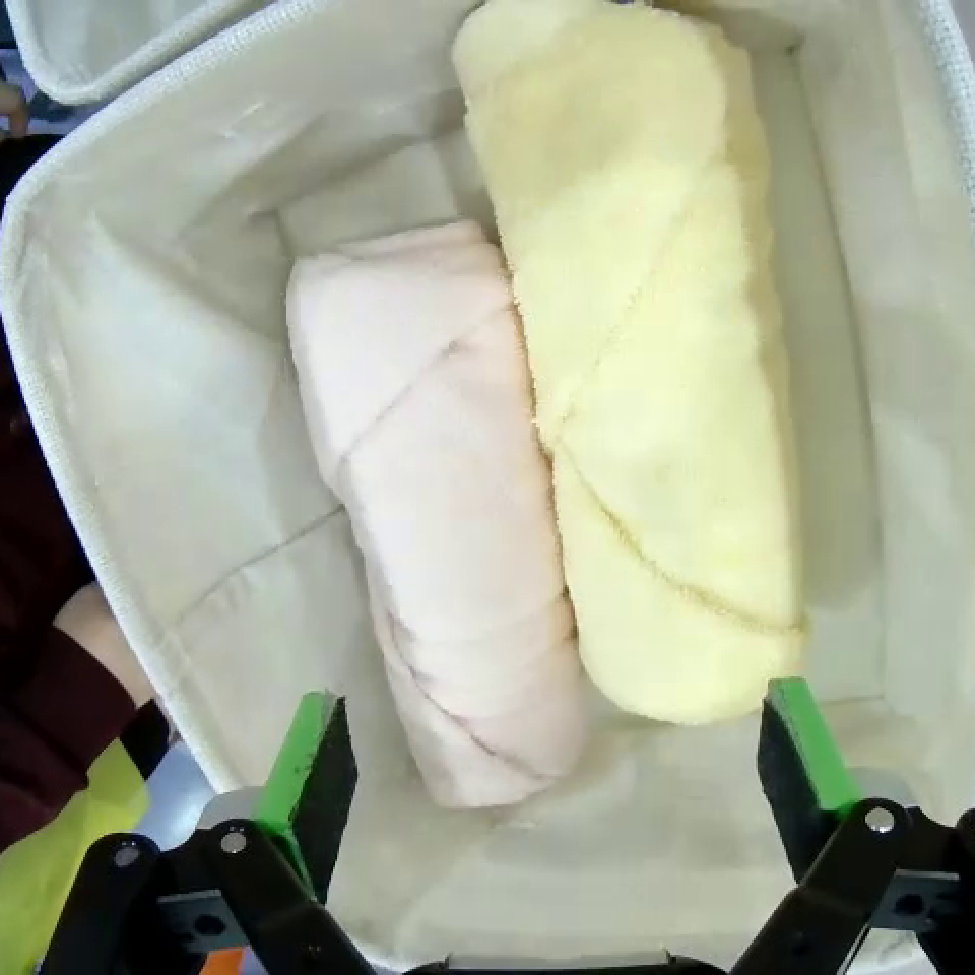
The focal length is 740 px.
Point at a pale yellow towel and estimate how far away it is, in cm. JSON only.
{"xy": [661, 366], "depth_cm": 18.2}
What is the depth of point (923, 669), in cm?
24.8
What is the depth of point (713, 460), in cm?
19.1
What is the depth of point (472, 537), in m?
0.220
